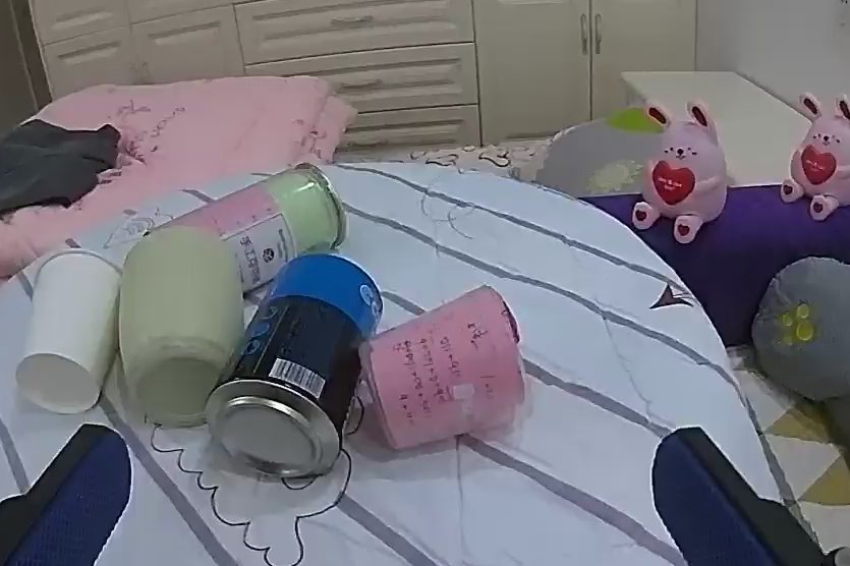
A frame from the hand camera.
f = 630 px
- For the white paper cup @ (68, 358) to end up horizontally centred in the image, which way sideways does it need to move?
- right
- To get the white paper cup @ (68, 358) over to the blue-and-black can @ (283, 400), would it have to go right or left in the image?
- right
- Does the blue-and-black can @ (283, 400) measure wider than 10 centimeters? Answer yes or no.
- no
